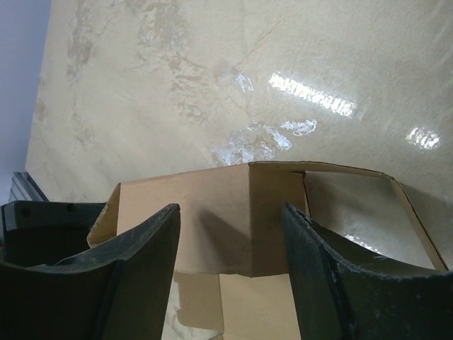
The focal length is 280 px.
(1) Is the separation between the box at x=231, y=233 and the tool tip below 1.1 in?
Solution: Yes
